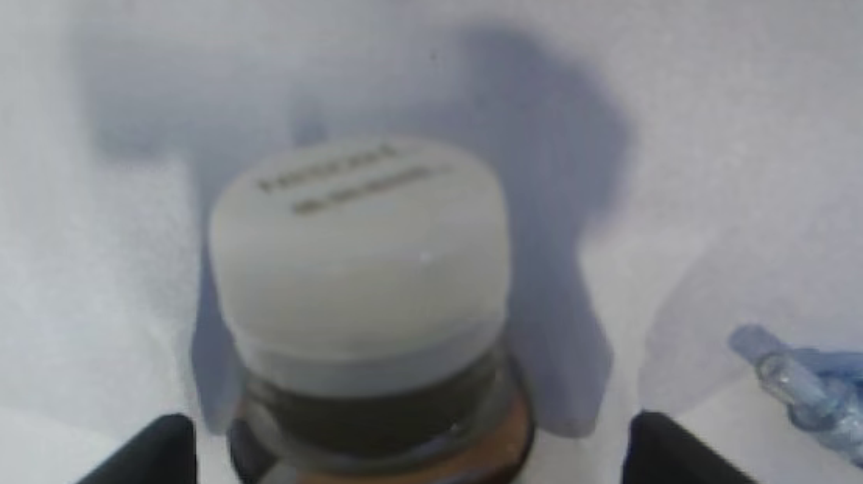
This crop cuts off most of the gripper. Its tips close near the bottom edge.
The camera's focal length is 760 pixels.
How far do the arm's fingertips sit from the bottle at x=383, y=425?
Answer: about 1.8 in
